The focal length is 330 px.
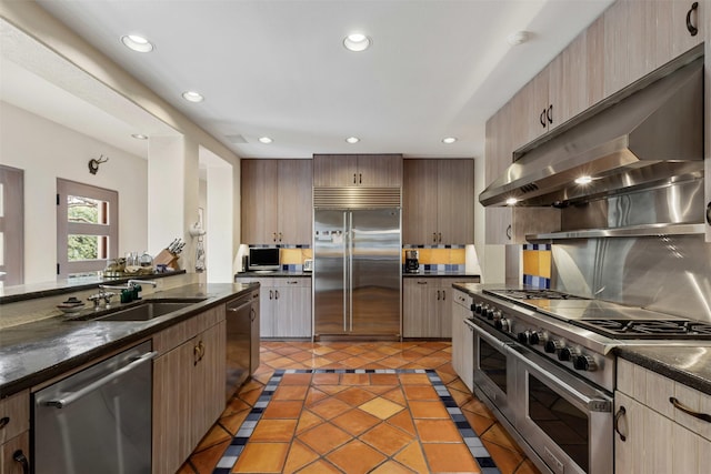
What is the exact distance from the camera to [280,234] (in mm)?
4691

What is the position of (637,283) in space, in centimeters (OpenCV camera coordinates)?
(164, 27, 191)

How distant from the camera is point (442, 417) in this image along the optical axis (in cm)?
241

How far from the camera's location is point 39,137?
3.39 m

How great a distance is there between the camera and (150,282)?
220 cm

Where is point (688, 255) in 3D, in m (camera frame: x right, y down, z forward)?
(1.65, 0.09, 1.62)

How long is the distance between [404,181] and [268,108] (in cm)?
227

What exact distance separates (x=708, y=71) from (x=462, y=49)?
1180 mm

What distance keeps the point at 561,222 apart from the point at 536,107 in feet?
3.11

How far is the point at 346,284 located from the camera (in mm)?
4262

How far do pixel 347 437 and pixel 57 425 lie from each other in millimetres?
1620

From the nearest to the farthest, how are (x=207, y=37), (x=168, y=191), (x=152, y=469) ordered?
(x=152, y=469), (x=207, y=37), (x=168, y=191)

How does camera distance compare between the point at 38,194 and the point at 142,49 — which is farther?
the point at 38,194

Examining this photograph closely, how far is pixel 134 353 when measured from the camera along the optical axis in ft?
4.63

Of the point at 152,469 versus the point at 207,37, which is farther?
the point at 207,37

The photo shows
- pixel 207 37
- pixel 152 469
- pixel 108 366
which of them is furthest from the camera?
pixel 207 37

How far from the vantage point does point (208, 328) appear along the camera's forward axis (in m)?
2.12

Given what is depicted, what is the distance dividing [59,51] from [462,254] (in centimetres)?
459

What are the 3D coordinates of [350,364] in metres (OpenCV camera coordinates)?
(-0.05, 1.37, 3.51)

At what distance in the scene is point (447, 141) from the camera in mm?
3826

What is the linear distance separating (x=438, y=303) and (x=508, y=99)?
259 centimetres

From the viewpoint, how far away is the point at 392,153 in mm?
4352

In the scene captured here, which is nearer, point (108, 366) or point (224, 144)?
point (108, 366)
